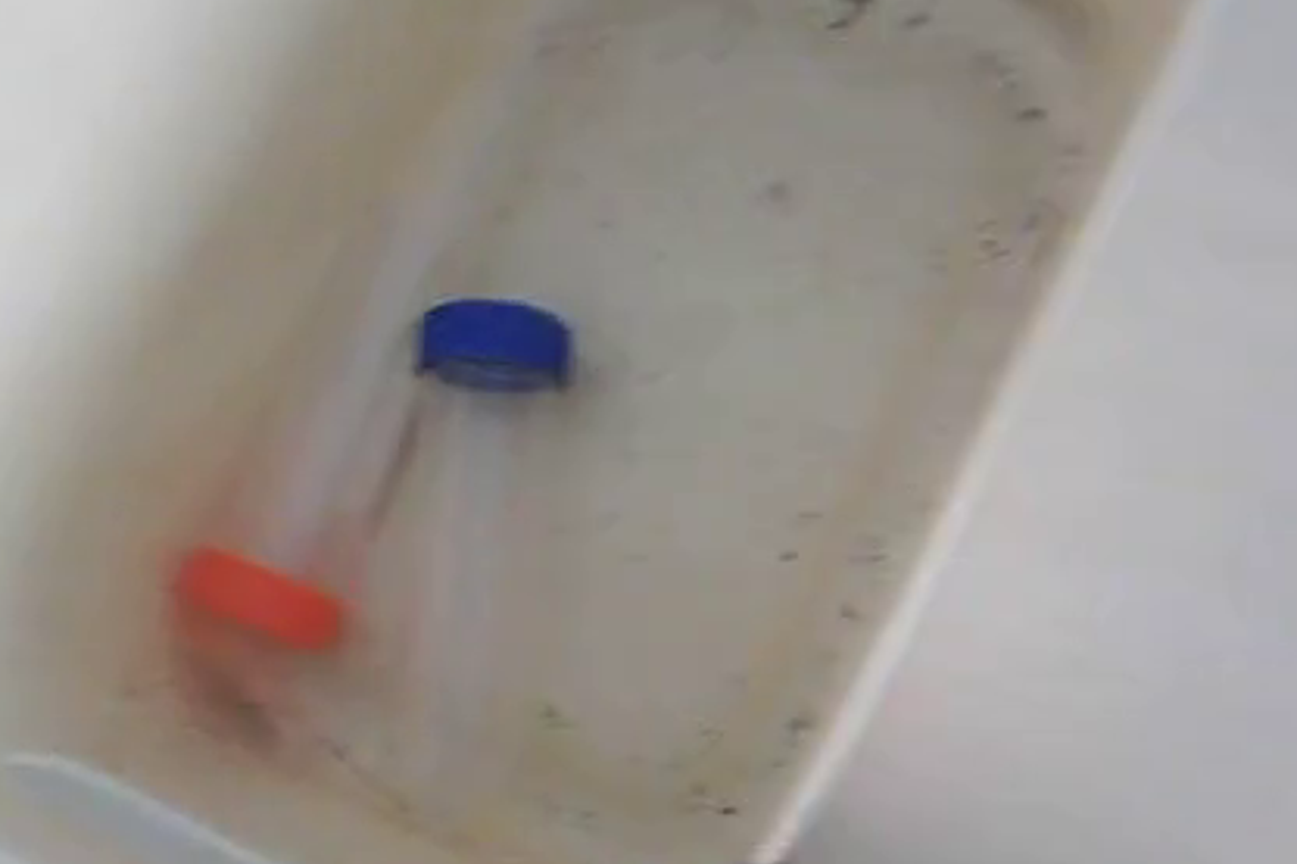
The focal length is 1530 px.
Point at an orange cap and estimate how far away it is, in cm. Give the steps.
Location: (216, 581)
Edge pixels: (179, 564), (340, 633)
Span in the image = sqrt((340 - 179)^2 + (633 - 564)^2) = 175 px
Actual span ≈ 3.8 cm
Distance = focal length * actual span / span in the image = 1530 * 3.8 / 175 = 33.2 cm
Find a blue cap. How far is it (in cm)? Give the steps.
Location: (481, 344)
Edge pixels: (419, 346), (572, 346)
Span in the image = 572 - 419 = 153 px
Actual span ≈ 3.4 cm
Distance = focal length * actual span / span in the image = 1530 * 3.4 / 153 = 34.0 cm
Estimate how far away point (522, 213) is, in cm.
36.5
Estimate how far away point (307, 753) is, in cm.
34.5
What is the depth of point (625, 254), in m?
0.359
